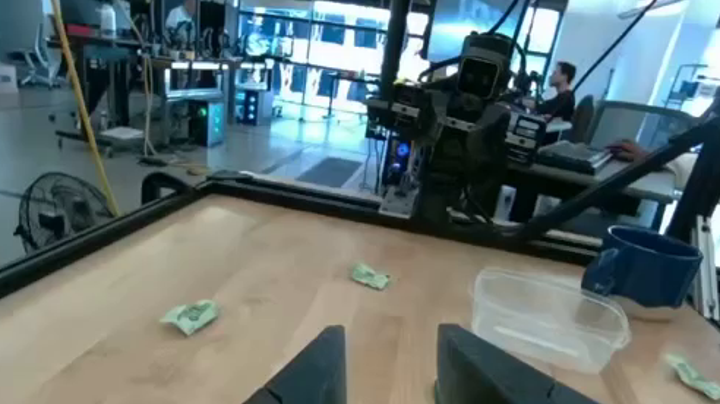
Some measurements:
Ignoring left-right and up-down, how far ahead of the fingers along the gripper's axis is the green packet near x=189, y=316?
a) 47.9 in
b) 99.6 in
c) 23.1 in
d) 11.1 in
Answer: d)
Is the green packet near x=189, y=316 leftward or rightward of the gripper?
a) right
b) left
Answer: b)
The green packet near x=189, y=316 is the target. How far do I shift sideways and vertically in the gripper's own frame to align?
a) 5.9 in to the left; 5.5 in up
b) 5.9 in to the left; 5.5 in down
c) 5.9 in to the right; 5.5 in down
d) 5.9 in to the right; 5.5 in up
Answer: b)
